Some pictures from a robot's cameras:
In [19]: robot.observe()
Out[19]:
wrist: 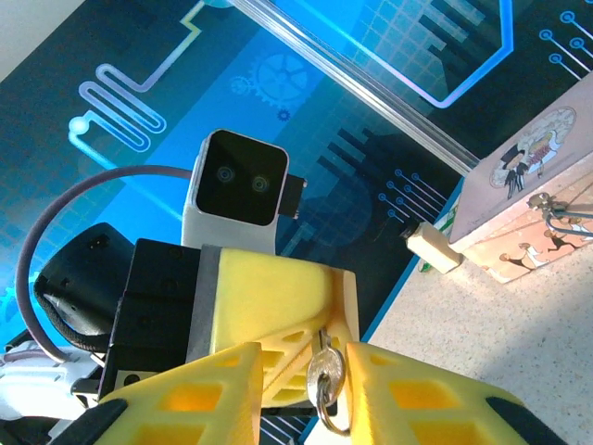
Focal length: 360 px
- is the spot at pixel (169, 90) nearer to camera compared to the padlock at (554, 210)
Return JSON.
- {"estimate": false}
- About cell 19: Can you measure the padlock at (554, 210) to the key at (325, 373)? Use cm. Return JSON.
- {"estimate_cm": 38}
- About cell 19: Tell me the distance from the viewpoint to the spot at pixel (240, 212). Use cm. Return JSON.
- {"estimate_cm": 18}
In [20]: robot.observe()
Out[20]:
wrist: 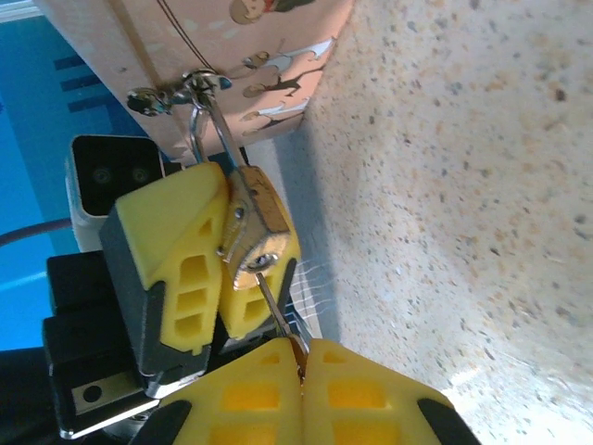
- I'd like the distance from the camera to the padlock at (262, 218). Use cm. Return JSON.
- {"estimate_cm": 10}
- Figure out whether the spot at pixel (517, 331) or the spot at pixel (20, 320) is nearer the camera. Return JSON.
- {"estimate": "spot at pixel (517, 331)"}
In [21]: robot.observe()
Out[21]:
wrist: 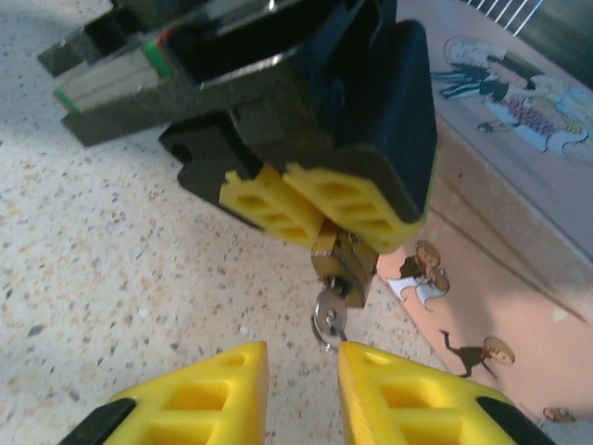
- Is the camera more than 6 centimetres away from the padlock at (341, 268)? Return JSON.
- {"estimate": true}
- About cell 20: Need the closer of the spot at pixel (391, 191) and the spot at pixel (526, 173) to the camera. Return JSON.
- {"estimate": "spot at pixel (526, 173)"}
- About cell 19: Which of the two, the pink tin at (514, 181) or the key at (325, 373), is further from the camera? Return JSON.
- {"estimate": "pink tin"}
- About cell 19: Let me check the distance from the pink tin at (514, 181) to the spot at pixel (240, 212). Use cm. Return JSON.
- {"estimate_cm": 37}
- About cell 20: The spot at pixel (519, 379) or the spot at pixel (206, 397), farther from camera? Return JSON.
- {"estimate": "spot at pixel (519, 379)"}
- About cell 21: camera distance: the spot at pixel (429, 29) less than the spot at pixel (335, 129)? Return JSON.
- {"estimate": false}
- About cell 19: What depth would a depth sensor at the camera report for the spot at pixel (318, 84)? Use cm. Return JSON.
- {"estimate_cm": 87}
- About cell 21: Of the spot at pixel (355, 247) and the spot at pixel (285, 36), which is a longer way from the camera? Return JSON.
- {"estimate": "spot at pixel (355, 247)"}
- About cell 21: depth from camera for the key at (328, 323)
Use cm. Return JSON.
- {"estimate_cm": 12}
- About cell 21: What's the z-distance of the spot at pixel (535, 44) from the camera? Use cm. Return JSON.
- {"estimate_cm": 53}
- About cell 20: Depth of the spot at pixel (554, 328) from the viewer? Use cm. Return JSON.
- {"estimate_cm": 8}
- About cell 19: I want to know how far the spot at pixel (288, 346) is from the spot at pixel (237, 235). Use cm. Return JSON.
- {"estimate_cm": 9}
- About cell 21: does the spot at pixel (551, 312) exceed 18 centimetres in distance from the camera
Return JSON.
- {"estimate": false}
